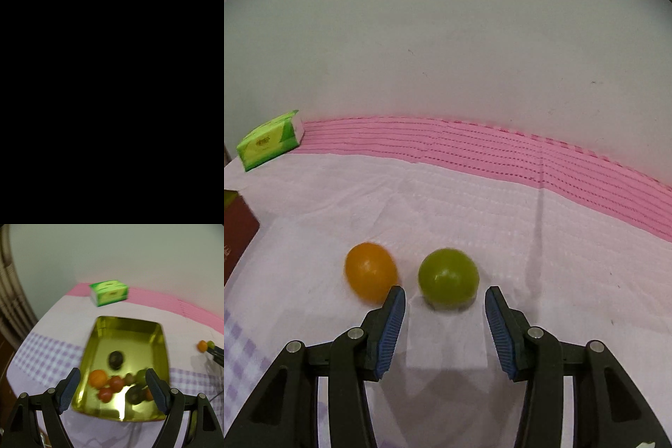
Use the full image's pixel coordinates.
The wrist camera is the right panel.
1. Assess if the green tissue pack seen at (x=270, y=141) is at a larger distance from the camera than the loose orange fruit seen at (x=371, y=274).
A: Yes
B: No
A
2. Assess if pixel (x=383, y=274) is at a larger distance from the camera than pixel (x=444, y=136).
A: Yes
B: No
B
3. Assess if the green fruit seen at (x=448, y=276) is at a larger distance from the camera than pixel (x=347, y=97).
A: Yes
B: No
B
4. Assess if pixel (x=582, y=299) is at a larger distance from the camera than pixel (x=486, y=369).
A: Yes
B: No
A
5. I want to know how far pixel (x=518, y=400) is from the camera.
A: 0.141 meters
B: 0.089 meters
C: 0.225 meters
B
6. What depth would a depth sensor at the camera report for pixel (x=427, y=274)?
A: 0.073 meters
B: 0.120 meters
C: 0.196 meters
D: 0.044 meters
B
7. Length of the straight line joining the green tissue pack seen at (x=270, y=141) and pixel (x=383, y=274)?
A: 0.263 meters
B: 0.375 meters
B
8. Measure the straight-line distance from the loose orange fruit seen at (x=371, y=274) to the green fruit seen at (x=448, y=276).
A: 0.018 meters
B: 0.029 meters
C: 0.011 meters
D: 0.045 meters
D
